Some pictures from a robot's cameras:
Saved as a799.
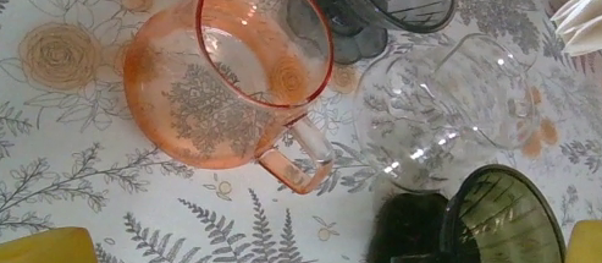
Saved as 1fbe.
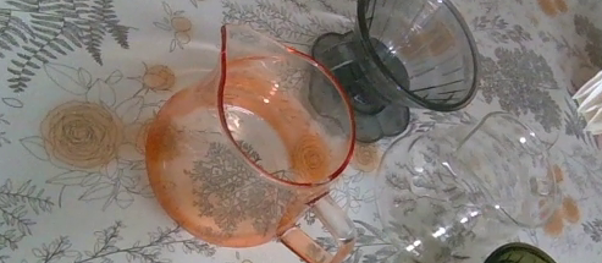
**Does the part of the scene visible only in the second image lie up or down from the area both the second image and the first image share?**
up

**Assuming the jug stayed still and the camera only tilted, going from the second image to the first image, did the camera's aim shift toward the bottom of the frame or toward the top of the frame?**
toward the bottom of the frame

